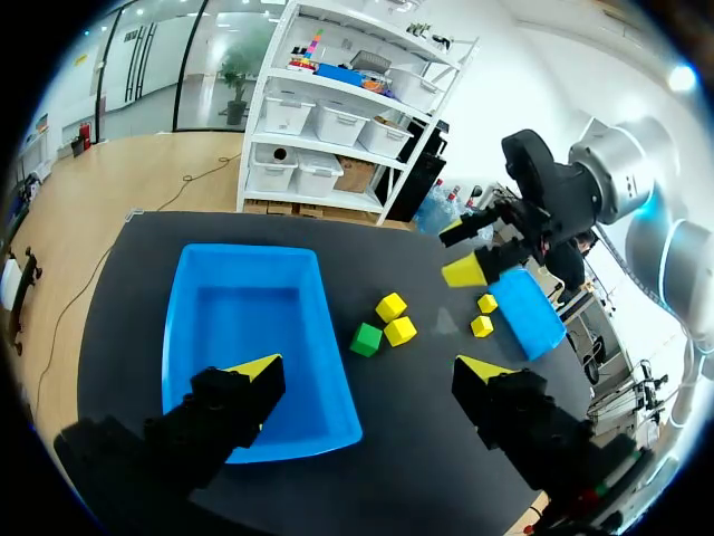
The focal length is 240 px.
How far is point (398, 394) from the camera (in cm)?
27.9
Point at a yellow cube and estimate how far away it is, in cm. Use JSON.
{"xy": [399, 329], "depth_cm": 31.8}
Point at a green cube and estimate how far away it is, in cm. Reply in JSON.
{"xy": [365, 343], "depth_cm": 28.5}
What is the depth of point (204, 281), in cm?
25.8
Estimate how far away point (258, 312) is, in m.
0.278
